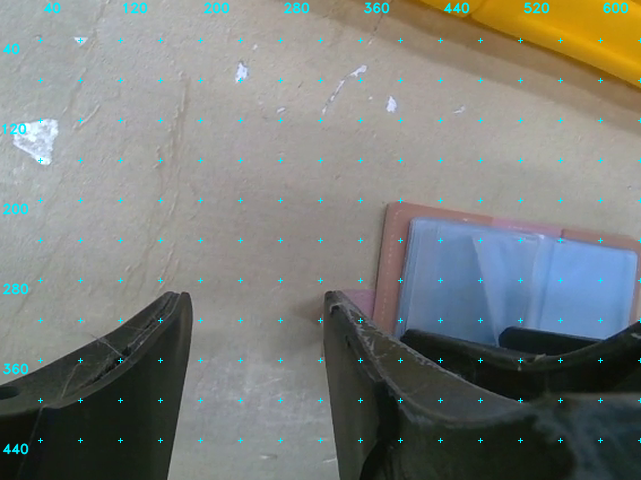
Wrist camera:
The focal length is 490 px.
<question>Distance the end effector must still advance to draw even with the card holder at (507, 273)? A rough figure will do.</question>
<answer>Roughly 6 centimetres.</answer>
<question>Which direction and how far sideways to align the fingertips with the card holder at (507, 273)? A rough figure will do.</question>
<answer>Around 12 centimetres right.</answer>
